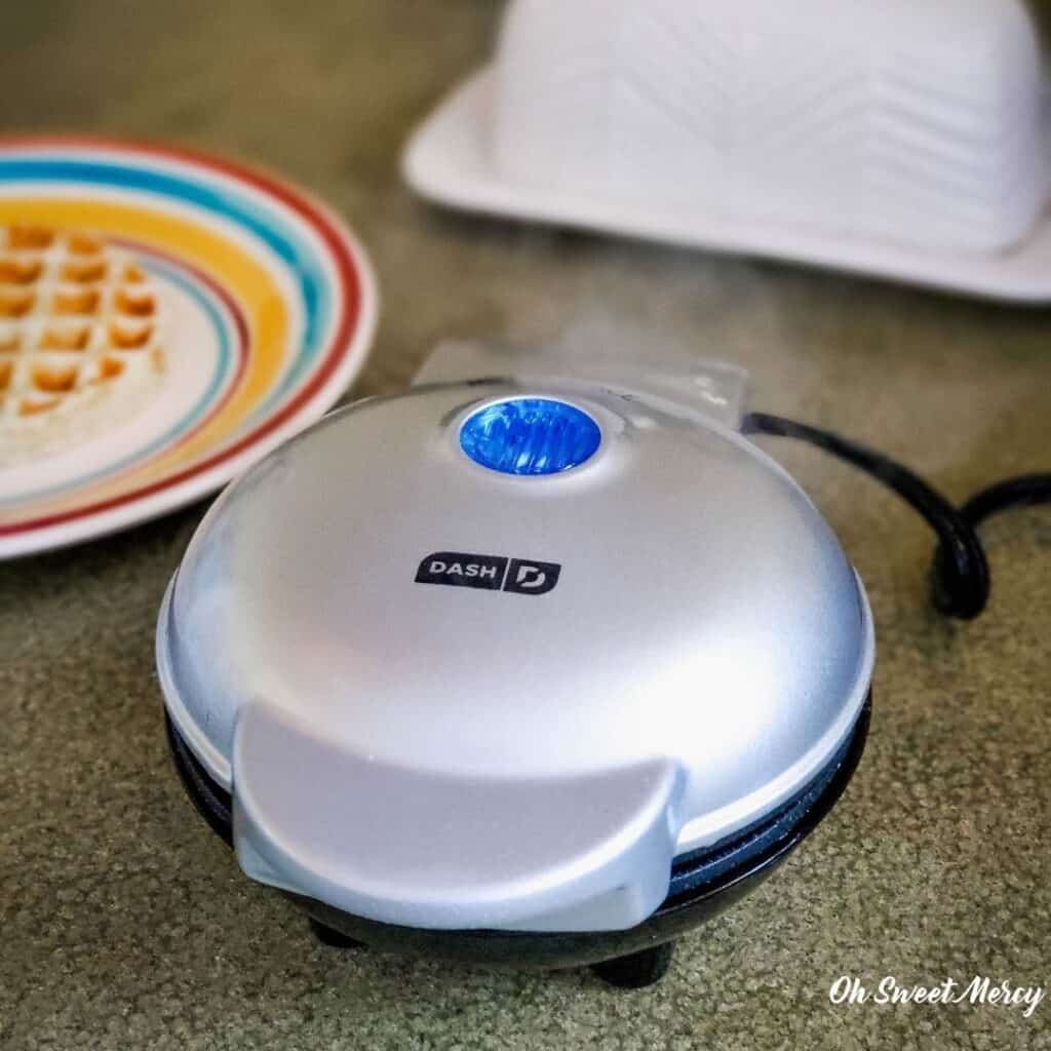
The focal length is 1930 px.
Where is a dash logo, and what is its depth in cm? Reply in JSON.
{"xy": [488, 573], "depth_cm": 34.7}
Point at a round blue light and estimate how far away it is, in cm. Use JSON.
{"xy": [530, 436], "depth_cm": 37.7}
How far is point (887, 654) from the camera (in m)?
0.470
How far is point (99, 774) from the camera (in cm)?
44.0
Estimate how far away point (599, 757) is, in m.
0.329
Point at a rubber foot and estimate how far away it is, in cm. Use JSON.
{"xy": [636, 967], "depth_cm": 38.2}
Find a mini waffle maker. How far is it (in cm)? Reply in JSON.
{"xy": [519, 667], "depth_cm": 33.5}
